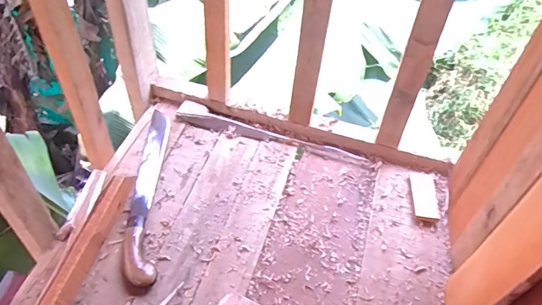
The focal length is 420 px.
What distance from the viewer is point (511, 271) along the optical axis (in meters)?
0.531

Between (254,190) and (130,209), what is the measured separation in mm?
245

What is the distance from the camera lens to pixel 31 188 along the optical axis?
0.674m

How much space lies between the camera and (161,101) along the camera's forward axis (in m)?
1.011

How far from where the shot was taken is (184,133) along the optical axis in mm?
948

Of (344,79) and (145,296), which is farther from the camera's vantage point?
(344,79)

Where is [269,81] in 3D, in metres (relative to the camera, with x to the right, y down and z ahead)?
(-0.007, -0.305, 1.794)

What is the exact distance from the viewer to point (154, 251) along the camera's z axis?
0.753 metres

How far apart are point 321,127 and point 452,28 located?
80.38 inches

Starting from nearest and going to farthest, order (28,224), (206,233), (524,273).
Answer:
1. (524,273)
2. (28,224)
3. (206,233)

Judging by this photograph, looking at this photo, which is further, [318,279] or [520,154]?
[318,279]

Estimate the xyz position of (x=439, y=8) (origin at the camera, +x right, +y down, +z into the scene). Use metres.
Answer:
(0.282, -0.241, 0.698)

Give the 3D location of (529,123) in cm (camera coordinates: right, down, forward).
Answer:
(36.5, -4.1, 58.8)

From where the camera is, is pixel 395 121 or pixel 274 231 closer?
pixel 274 231

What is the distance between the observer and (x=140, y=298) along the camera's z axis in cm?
69.6

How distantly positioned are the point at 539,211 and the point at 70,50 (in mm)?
736

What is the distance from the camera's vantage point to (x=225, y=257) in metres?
0.756

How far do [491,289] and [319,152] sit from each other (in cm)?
44.7

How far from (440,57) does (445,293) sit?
7.143 feet

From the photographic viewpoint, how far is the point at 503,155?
2.123ft

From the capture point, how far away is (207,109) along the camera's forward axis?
96.5 cm

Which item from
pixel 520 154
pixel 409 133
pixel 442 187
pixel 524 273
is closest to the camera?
pixel 524 273

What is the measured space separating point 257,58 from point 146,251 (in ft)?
3.662
